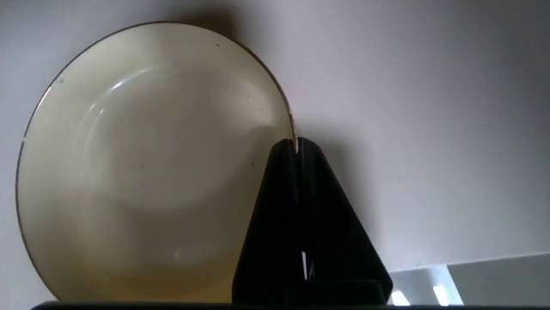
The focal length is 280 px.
Which of the point at (274, 23) and the point at (456, 151) is the camera farther from? the point at (274, 23)
Could you estimate how far the point at (452, 110) is from the camera, in cm? 14.7 centimeters
What depth does the camera see the point at (177, 219) at, in cm? 16.2 centimeters
Does the point at (76, 99) fall at a range of less than 26 centimeters from the camera? yes
What depth would a depth sensor at the camera report for the point at (140, 151), in cm? 16.4 centimeters
